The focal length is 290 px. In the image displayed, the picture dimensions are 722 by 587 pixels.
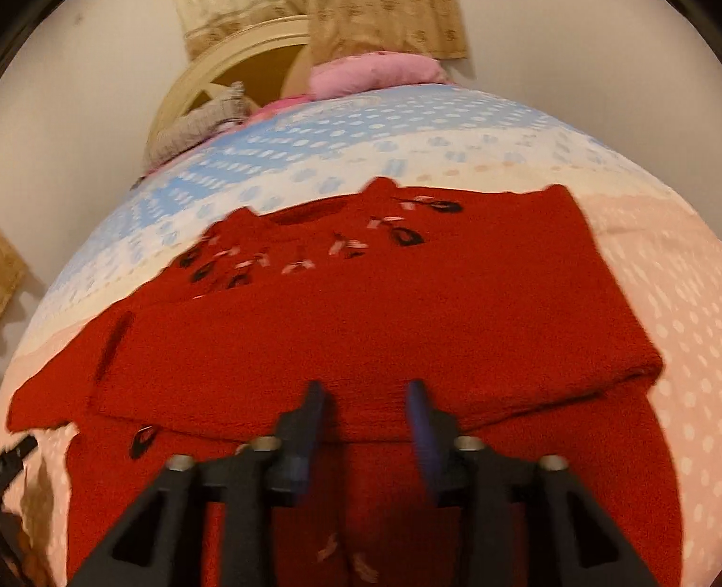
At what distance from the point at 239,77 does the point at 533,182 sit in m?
1.670

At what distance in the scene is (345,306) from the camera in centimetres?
16.0

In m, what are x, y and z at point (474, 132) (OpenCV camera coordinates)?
(0.164, -0.237, 0.358)

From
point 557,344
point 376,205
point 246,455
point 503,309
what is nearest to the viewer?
point 246,455

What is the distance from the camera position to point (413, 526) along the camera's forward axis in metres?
0.078

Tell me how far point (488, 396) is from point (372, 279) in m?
0.095

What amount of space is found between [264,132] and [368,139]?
17.04 inches

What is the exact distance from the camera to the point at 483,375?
0.111 m

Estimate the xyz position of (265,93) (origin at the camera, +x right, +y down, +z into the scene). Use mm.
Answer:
(-520, -1117, 1278)

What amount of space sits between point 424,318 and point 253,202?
263 mm

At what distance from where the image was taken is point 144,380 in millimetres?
148

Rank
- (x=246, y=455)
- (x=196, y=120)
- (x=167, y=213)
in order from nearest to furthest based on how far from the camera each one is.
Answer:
(x=246, y=455) → (x=167, y=213) → (x=196, y=120)

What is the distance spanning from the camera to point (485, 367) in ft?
0.372

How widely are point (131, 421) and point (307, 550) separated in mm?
135

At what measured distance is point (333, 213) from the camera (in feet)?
0.794

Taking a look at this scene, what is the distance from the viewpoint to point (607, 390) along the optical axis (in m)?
0.089

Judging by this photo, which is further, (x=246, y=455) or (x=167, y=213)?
(x=167, y=213)

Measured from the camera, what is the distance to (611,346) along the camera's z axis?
0.315 ft

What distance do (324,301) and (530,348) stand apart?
11.2 centimetres

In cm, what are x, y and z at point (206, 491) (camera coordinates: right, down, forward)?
(-4.5, 5.6, 6.1)

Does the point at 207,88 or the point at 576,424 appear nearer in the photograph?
the point at 576,424

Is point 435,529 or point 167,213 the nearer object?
point 435,529

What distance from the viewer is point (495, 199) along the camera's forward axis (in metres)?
0.212
